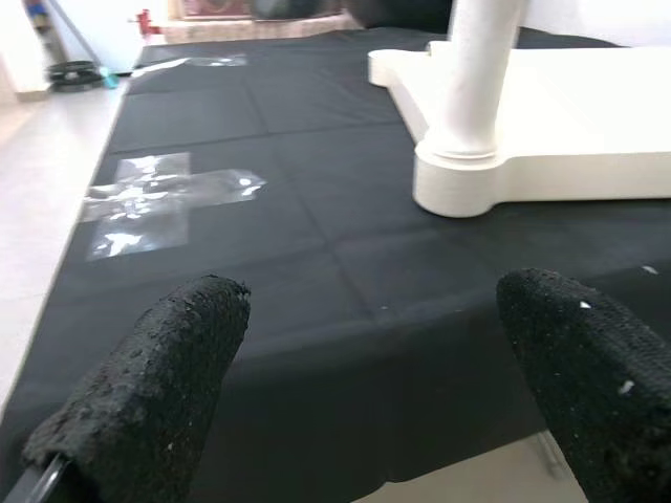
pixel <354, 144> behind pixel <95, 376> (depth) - 11.0 inches
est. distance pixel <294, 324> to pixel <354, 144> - 7.9 inches
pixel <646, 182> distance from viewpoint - 9.8 inches
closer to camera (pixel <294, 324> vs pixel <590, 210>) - Pixel <294, 324>
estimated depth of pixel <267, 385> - 6.5 inches
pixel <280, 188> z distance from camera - 10.9 inches
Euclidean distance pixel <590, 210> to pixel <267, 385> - 8.2 inches
